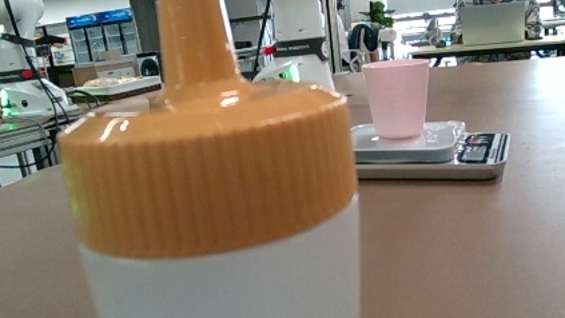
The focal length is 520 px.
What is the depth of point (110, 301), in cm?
10.0
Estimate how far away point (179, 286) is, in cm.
9.4
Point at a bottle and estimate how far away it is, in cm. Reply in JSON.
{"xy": [214, 205], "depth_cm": 9.2}
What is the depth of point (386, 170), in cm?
55.8
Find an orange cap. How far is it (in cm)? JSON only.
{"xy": [233, 165], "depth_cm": 9.1}
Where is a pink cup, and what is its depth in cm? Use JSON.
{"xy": [396, 83], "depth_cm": 56.4}
